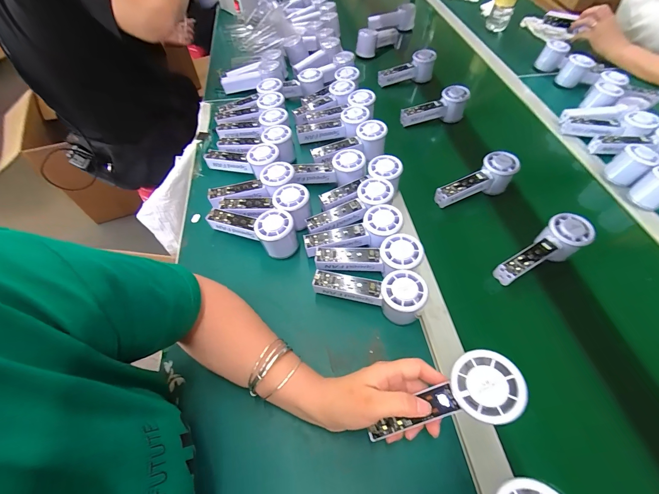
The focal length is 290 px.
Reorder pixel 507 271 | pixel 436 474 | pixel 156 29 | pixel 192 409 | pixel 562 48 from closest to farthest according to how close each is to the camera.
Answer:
pixel 436 474 → pixel 192 409 → pixel 507 271 → pixel 156 29 → pixel 562 48

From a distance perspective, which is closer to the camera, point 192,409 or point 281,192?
point 192,409

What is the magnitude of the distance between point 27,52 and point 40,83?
0.078 meters

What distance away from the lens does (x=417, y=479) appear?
1.017ft

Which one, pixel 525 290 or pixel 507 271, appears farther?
pixel 525 290

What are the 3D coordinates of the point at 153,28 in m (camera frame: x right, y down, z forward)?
(-0.332, -0.413, 0.554)

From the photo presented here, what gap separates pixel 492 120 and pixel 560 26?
456 mm

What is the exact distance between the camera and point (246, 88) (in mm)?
722

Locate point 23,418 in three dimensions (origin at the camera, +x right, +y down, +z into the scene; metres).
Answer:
(-0.166, 0.093, 0.159)

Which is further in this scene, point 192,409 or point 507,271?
point 507,271

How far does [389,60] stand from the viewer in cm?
92.7

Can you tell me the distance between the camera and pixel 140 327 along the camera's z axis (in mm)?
239

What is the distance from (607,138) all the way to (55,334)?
90.4 centimetres

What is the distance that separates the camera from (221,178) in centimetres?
56.5

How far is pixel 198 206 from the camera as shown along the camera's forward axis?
20.34 inches

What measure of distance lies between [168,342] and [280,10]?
980 millimetres

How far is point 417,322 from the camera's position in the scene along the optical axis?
403 millimetres

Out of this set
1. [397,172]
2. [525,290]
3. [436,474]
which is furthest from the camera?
[525,290]

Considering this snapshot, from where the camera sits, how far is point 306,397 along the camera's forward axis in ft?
1.001

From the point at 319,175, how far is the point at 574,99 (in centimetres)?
76.2

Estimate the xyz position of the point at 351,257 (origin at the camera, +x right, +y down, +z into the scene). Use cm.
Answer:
(3.2, 1.5, 42.7)

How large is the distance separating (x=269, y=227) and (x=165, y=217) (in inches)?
18.20

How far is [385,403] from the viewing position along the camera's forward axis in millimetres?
274
